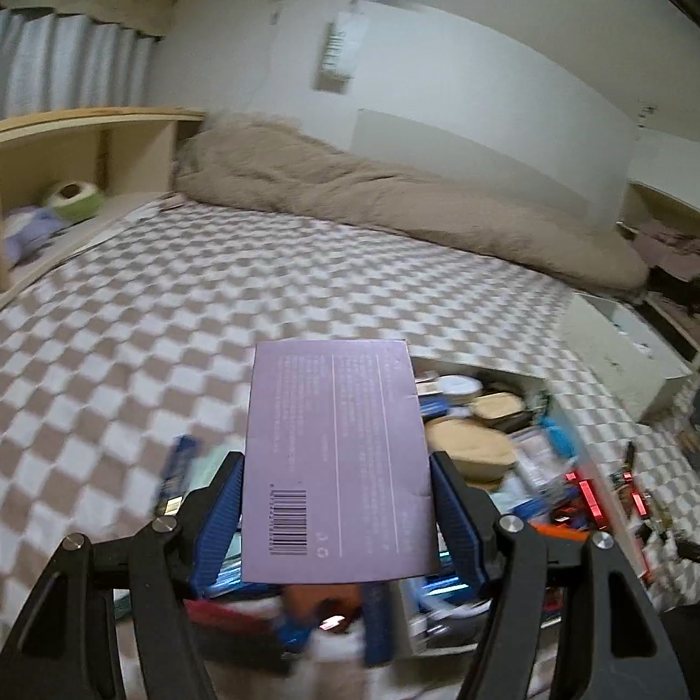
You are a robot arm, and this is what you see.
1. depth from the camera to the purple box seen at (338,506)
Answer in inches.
4.0 inches
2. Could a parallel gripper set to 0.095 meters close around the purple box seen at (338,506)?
yes
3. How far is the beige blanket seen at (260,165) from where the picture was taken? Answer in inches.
33.2 inches
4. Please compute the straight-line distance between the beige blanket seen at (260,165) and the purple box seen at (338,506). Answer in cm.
102.1 centimeters
